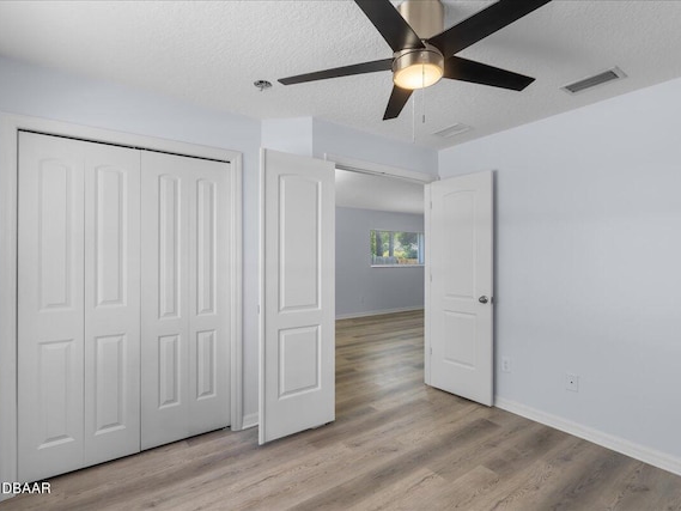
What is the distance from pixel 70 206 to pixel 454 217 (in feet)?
10.2

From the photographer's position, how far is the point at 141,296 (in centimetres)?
247

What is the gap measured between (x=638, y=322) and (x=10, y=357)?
3946mm

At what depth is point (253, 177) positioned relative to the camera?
2942 millimetres

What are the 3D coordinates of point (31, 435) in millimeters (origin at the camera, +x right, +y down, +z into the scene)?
(-1832, 1064, 2114)

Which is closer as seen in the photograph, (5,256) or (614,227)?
(5,256)

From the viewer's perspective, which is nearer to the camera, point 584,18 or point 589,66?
point 584,18

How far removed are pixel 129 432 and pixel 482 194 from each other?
3.38 meters

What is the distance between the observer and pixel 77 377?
225cm

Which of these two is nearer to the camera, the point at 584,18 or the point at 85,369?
the point at 584,18

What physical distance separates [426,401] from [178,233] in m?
2.63

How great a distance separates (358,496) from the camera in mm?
2050

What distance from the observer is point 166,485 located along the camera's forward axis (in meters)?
2.12

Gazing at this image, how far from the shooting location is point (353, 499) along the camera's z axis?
202cm

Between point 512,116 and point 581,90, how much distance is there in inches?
20.5

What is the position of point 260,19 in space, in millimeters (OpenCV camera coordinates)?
(-386, -1128, 1720)

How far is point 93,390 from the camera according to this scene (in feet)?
7.57

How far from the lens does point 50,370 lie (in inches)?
85.6

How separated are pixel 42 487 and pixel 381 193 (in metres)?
5.43

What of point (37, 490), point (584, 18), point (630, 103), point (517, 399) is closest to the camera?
point (584, 18)

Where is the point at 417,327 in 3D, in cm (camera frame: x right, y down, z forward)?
(146, 138, 693)

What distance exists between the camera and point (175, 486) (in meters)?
2.11

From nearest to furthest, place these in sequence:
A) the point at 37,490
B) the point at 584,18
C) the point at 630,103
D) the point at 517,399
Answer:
the point at 584,18
the point at 37,490
the point at 630,103
the point at 517,399
